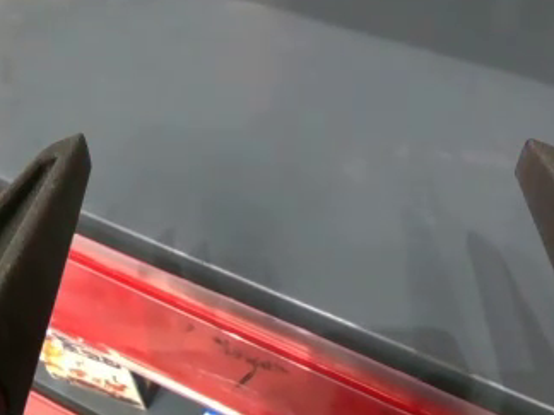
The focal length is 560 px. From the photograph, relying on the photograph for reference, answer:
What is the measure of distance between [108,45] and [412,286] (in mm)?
159

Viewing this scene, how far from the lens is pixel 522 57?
0.242 metres

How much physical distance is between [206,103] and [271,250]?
7.1cm

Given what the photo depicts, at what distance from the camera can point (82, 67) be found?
8.86 inches

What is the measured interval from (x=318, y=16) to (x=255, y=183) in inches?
3.97

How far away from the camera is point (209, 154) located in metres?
0.203

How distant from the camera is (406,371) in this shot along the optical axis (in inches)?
6.37

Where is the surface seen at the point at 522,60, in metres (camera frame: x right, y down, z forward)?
(0.107, -0.064, 0.241)

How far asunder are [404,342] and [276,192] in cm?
6.5

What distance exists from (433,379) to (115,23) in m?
0.194

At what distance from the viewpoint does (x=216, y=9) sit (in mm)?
252

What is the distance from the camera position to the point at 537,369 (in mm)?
168

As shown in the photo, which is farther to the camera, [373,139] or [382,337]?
[373,139]

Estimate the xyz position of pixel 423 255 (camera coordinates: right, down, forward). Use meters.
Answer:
(0.048, 0.016, 0.187)

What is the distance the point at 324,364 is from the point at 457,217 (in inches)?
2.87

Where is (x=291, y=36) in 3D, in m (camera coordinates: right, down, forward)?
(0.006, -0.076, 0.243)

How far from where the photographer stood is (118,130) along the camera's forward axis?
0.683ft

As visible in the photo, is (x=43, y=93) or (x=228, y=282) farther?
(x=43, y=93)

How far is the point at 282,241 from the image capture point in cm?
18.4

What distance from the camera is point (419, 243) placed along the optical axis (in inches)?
7.44
